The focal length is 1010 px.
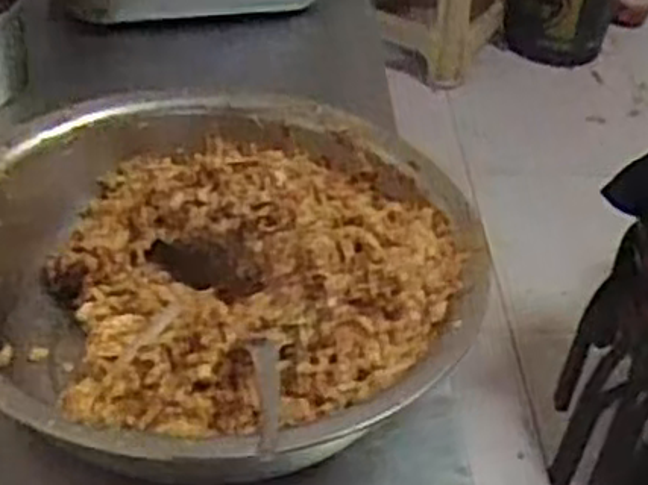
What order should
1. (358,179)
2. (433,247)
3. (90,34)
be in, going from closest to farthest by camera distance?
(433,247) → (358,179) → (90,34)

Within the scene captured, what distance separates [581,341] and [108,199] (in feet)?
3.328

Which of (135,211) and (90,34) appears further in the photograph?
(90,34)

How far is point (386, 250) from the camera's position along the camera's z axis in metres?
0.662

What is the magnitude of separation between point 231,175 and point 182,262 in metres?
0.072

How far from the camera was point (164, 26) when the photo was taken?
113.9 cm

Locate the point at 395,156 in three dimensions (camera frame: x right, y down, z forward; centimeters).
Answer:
(5.3, -6.4, 75.0)

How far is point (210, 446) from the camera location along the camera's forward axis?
51.4 centimetres

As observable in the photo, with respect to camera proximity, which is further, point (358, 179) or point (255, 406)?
point (358, 179)

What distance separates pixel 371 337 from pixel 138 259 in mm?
202

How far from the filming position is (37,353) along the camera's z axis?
0.688m

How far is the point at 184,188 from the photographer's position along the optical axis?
2.371 ft

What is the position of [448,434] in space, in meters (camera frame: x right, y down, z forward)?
(0.082, 0.127, 0.661)

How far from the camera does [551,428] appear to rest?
1.754 m

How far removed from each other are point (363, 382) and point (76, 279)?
0.252 metres

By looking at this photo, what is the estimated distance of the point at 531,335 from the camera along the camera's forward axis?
6.037 ft

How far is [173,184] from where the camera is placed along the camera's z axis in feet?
2.379

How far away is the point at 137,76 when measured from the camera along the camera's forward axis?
1.222 meters

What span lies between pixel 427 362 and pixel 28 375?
275 mm

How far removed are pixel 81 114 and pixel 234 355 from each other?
0.875 feet

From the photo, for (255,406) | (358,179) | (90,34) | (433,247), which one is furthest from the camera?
(90,34)

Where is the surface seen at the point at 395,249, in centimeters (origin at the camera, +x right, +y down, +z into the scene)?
(4.7, 0.5, 66.7)

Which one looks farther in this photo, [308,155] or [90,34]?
[90,34]
